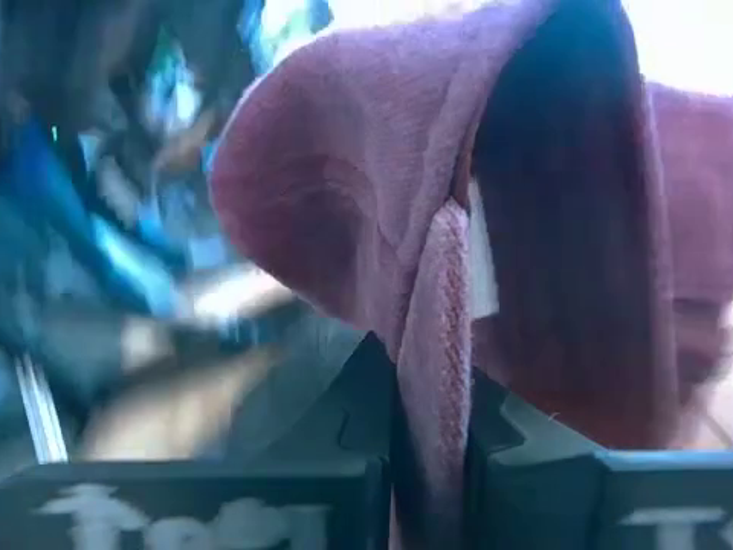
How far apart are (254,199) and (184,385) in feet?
1.775

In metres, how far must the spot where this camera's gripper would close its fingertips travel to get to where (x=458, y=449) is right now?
0.042

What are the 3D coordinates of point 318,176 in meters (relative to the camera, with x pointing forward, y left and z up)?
(0.116, 0.011, 0.023)

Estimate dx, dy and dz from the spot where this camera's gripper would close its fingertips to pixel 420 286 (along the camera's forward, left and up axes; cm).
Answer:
(-3.3, 0.1, 1.6)

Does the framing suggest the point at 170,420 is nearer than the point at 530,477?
No

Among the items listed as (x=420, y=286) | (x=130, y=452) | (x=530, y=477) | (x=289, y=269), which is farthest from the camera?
(x=130, y=452)

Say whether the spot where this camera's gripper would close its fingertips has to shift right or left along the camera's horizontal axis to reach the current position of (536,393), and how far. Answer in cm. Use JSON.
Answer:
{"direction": "right", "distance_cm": 4.4}

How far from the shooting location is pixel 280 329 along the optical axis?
23.38 inches

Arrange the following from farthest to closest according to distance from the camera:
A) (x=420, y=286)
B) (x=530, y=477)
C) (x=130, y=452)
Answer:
(x=130, y=452), (x=420, y=286), (x=530, y=477)

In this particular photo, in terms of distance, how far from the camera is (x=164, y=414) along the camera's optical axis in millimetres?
578

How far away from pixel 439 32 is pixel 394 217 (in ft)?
0.106

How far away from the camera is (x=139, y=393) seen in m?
0.619

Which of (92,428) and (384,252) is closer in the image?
(384,252)

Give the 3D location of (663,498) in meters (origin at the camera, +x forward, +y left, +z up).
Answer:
(0.036, -0.021, -0.016)

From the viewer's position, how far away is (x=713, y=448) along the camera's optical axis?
0.331m

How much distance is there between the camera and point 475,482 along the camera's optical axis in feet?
0.213

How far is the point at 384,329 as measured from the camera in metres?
0.095

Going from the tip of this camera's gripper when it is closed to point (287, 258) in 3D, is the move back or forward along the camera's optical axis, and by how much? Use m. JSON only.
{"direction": "forward", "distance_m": 0.022}

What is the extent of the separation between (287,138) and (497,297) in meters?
0.080

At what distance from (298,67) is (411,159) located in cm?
3.7

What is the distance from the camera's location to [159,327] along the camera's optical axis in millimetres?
676

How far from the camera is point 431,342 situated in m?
0.072

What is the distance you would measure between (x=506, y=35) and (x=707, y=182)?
0.416 feet

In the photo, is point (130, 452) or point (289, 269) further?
point (130, 452)

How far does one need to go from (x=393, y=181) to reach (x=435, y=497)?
0.050m

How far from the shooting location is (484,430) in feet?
0.214

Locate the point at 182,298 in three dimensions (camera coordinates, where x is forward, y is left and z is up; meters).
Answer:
(0.696, 0.259, -0.033)
